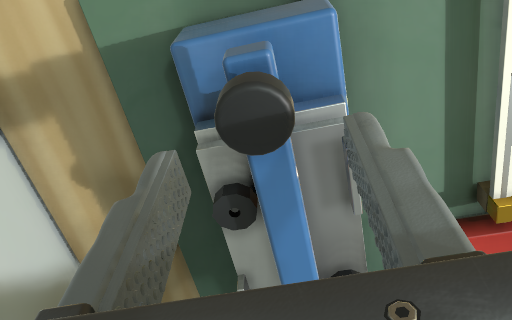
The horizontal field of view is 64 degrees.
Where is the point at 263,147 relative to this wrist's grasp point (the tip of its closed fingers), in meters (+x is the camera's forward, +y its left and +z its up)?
(0.013, 0.000, 0.004)

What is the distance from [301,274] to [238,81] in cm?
12.6

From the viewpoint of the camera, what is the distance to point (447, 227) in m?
0.09

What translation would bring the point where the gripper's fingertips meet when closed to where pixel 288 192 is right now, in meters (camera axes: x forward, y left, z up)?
(0.053, -0.014, -0.018)

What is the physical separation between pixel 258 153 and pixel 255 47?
47 millimetres

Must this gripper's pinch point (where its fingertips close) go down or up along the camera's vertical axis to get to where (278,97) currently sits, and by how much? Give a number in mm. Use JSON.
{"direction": "up", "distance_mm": 22}

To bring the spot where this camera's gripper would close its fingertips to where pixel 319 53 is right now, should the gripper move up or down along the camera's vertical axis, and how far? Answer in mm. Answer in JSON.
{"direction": "up", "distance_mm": 56}

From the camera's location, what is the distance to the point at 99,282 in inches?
3.75

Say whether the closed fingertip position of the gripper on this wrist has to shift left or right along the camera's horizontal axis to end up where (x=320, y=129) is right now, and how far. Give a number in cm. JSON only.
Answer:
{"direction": "right", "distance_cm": 3.2}

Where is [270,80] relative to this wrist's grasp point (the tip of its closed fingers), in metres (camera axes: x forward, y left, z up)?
(0.005, -0.003, 0.029)

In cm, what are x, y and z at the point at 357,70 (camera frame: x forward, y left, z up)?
(27.5, -6.8, 6.0)

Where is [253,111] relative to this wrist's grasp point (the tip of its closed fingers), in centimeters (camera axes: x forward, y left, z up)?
(0.5, 0.4, 1.7)

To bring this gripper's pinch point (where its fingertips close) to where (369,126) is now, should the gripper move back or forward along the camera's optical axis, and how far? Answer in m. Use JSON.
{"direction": "back", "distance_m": 0.022}

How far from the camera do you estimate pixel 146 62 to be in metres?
0.28

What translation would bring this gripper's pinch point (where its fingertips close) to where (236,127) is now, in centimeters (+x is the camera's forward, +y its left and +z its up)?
(0.8, 1.0, 1.1)

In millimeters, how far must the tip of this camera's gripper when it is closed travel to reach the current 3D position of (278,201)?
61

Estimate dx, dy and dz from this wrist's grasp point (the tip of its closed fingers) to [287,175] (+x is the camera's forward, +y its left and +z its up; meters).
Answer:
(0.048, -0.013, -0.009)

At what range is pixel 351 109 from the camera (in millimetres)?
289

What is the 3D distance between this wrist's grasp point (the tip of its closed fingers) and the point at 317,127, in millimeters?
78

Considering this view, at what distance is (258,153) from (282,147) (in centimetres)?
2.9
